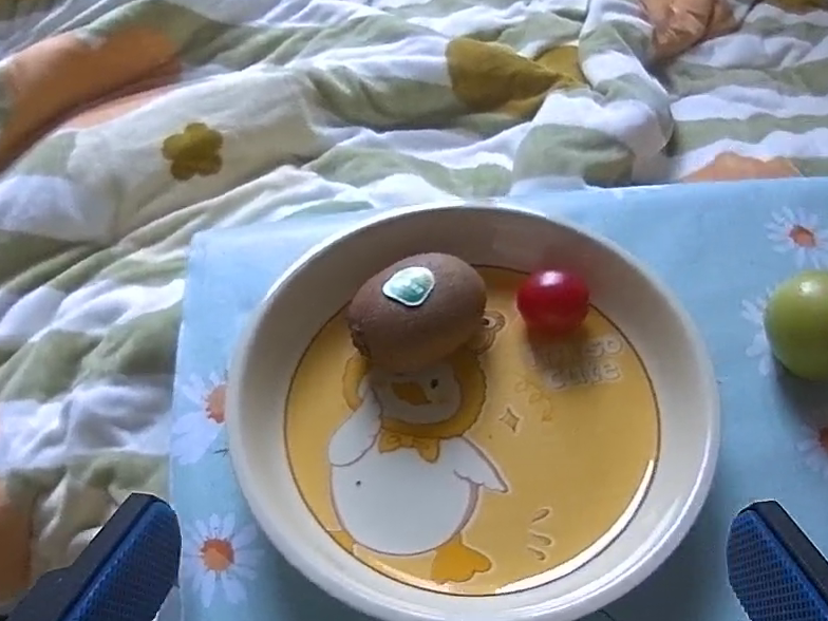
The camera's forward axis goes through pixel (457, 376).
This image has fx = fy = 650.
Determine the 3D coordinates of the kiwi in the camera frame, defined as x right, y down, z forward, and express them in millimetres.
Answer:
(-16, -2, 268)
